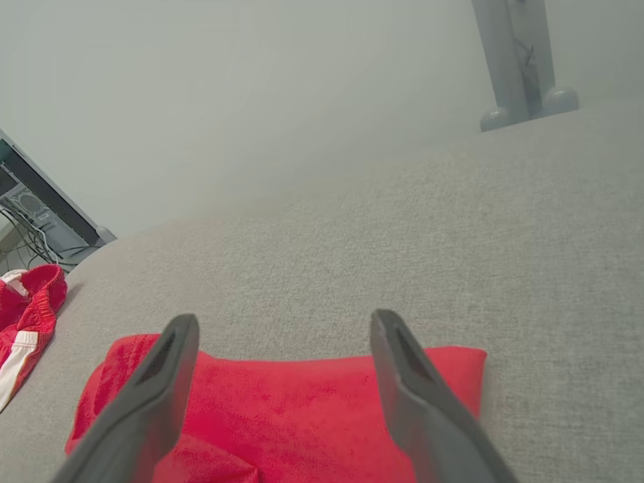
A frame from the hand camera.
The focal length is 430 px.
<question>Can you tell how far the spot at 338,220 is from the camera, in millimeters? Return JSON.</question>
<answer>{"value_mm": 343}</answer>
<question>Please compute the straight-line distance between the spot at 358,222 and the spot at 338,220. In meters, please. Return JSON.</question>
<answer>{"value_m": 0.022}</answer>
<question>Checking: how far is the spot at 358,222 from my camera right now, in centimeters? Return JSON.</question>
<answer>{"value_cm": 32.6}</answer>
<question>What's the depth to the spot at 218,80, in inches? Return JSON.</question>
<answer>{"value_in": 26.5}</answer>
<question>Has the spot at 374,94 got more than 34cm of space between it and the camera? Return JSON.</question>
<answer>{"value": true}</answer>
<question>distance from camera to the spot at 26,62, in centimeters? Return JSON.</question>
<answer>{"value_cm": 74.2}</answer>
